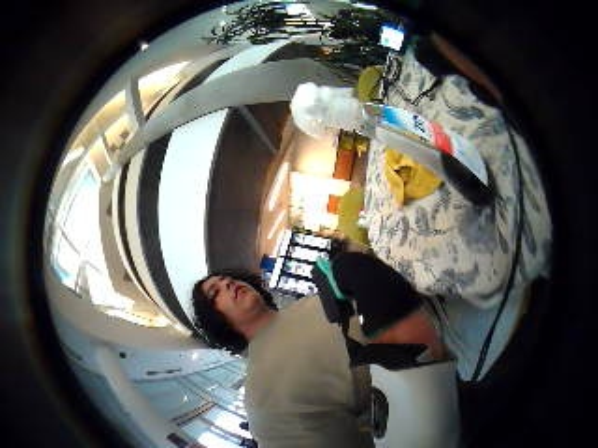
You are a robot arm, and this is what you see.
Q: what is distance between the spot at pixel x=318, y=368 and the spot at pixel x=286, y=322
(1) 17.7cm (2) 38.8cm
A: (1) 17.7cm
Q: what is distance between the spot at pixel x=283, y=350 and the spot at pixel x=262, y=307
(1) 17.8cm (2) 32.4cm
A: (1) 17.8cm
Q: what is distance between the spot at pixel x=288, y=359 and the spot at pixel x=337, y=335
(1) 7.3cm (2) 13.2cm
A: (2) 13.2cm
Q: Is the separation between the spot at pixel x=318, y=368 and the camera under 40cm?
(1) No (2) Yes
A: (2) Yes
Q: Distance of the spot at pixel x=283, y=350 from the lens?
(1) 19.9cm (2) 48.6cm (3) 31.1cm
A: (3) 31.1cm
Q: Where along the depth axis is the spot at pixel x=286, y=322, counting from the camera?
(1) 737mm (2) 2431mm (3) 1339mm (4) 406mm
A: (4) 406mm
